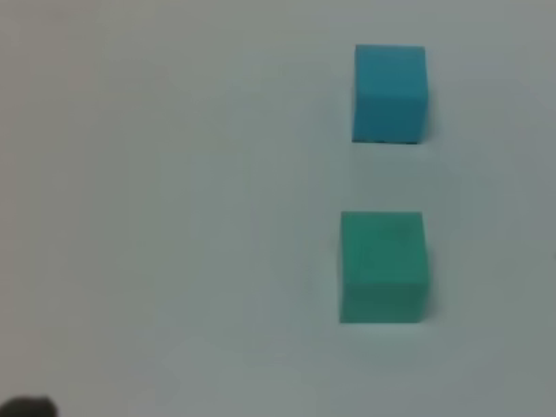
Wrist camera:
If the robot was trying to centre the small matte sky-blue cube seen at (391, 96), did its aim overshoot to the right?
no
If someone looks at this photo as it is, which side, left or right, should they search for the small matte sky-blue cube seen at (391, 96)?
right
Is a rightward sweep from the image centre the one that risks meeting the teal-green cube seen at (386, 269)?
yes
